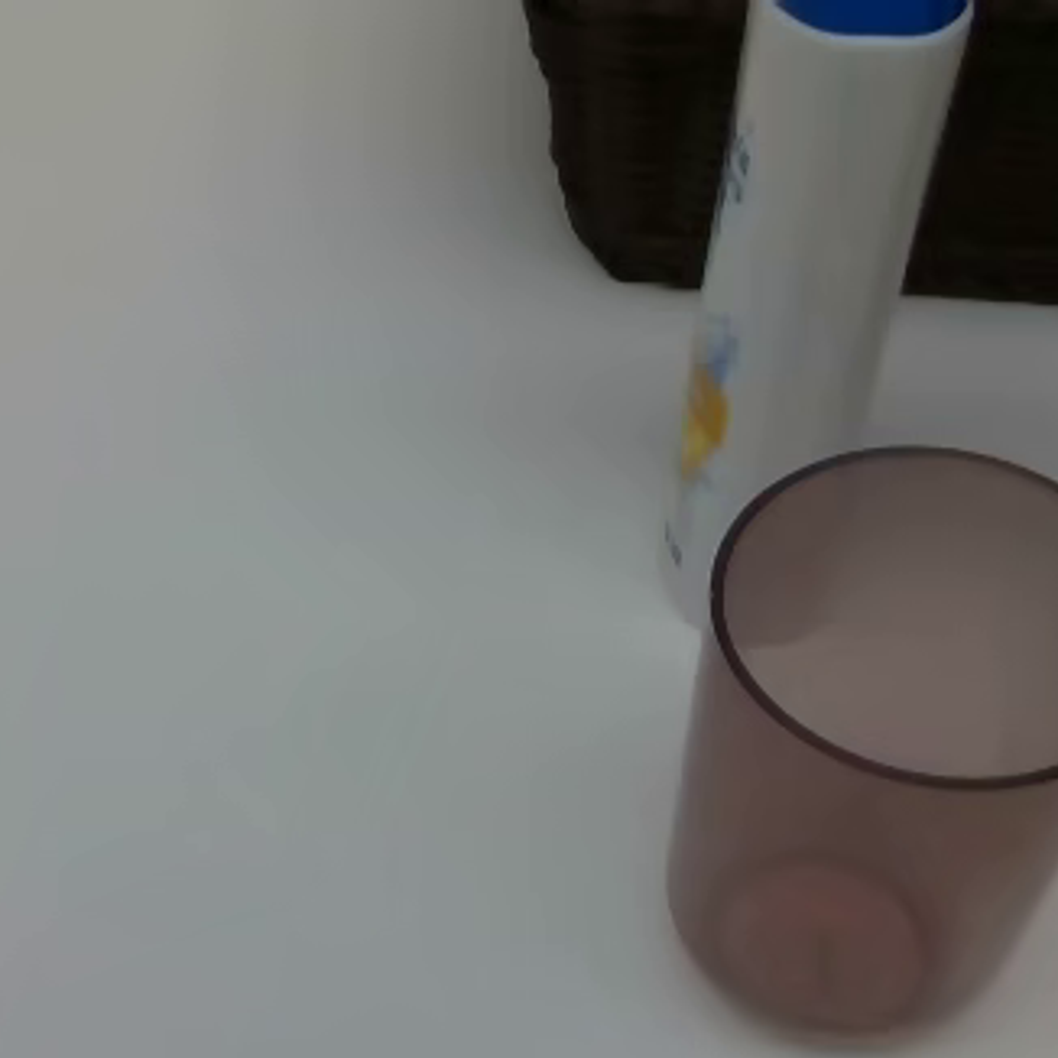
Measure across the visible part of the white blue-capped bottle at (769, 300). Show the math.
Physical size ≈ 3.7 cm
Endpoints: (702, 288), (887, 322)
Apparent size = √((887 - 702)² + (322 - 288)²) = 188 px
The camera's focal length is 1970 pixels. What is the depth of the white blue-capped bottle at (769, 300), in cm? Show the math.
Depth = focal length × physical size / apparent size = 1970 × 3.7 / 188 = 38.8 cm
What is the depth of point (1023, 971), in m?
0.385
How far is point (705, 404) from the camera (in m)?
0.412
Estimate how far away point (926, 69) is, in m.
0.350
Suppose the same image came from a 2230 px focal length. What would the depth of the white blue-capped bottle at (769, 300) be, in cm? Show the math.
Depth = focal length × physical size / apparent size = 2230 × 3.7 / 188 = 43.9 cm
